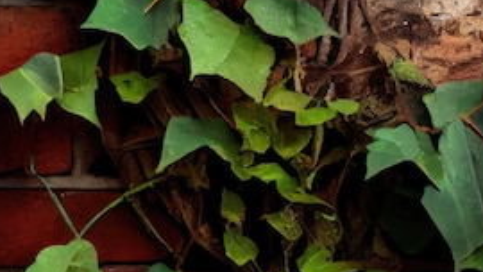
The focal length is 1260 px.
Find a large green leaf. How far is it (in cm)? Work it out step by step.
Position in the image: (471, 194)
Opposite edges: (462, 122), (478, 247)
Span in the image = sqrt((478 - 462)^2 + (247 - 122)^2) = 126 px
Real span: about 9.4 cm
Depth = focal length * real span / span in the image = 1260 * 9.4 / 126 = 94.0 cm
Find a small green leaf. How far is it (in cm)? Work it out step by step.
Position in the image: (224, 47)
Opposite edges: (183, 11), (265, 83)
Span in the image = sqrt((265 - 183)^2 + (83 - 11)^2) = 109 px
Real span: about 8.1 cm
Depth = focal length * real span / span in the image = 1260 * 8.1 / 109 = 93.6 cm
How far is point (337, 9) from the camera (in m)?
0.994
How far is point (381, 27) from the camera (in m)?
1.003
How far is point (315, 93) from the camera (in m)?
0.990
